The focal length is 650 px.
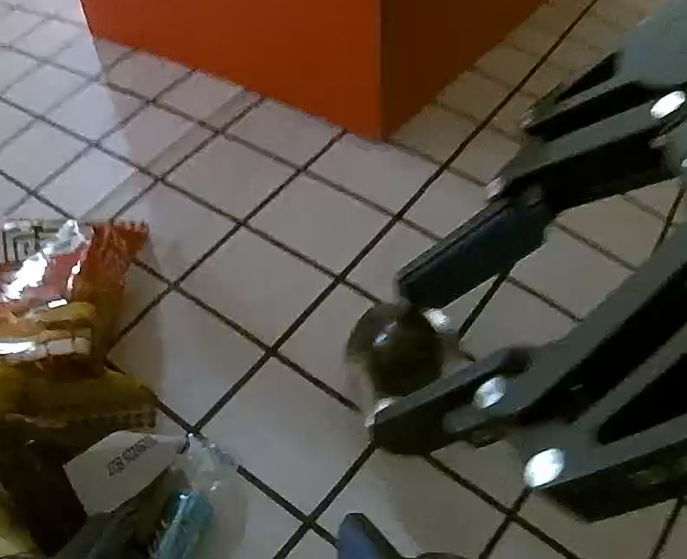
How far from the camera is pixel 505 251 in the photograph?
181 mm

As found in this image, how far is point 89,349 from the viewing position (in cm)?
17.0

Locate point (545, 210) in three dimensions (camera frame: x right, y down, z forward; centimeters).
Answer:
(5.5, -2.0, 17.1)

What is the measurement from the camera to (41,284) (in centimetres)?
18.7

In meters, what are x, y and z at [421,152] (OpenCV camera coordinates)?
(0.034, -0.055, 0.278)

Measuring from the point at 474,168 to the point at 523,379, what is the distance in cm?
15.8

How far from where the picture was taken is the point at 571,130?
0.174m

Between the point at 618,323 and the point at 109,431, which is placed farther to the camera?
the point at 109,431

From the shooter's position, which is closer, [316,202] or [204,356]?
[204,356]

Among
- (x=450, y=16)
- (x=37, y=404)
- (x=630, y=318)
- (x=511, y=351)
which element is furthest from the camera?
(x=450, y=16)

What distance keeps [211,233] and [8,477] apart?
0.437 ft

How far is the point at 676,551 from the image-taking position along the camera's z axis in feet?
0.562

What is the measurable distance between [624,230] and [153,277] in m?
0.189

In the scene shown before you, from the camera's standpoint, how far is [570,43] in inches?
13.47

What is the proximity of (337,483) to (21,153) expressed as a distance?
0.221m

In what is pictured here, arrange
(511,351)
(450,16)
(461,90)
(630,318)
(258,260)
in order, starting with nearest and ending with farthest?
(630,318)
(511,351)
(258,260)
(450,16)
(461,90)

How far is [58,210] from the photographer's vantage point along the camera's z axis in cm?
25.8

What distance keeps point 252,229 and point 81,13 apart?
0.238m

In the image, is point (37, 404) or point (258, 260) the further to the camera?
point (258, 260)

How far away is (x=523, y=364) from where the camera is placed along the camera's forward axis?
5.30 inches

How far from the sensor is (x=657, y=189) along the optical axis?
26.7 cm

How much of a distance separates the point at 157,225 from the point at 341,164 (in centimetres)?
8.0

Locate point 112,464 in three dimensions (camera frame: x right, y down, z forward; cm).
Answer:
(-6.0, 4.8, 15.7)
